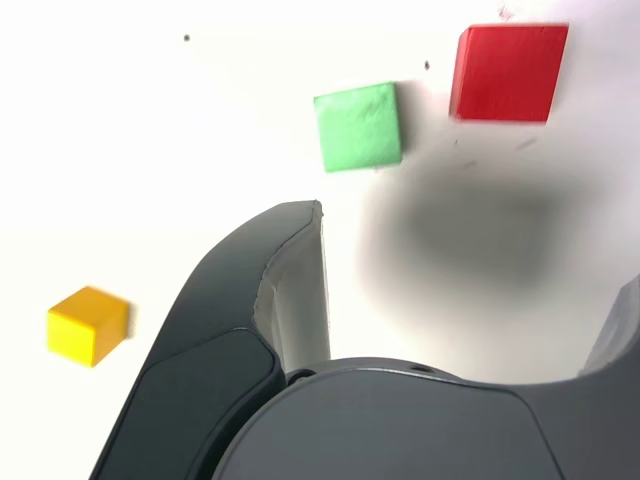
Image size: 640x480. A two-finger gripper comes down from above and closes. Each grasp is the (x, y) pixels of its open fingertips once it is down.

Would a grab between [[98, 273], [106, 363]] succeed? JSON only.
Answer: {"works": true}

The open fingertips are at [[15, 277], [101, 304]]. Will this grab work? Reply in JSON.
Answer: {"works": false, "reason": "finger_hits_object"}

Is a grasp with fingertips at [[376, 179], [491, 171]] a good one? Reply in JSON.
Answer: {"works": false, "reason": "finger_hits_object"}

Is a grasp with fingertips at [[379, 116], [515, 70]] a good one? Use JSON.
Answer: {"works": false, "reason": "finger_hits_object"}

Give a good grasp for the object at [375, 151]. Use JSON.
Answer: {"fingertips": [[310, 134], [421, 116]]}

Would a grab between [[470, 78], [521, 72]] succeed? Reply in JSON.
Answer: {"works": false, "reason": "too_narrow"}

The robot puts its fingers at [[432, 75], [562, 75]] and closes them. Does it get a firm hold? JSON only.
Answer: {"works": true}

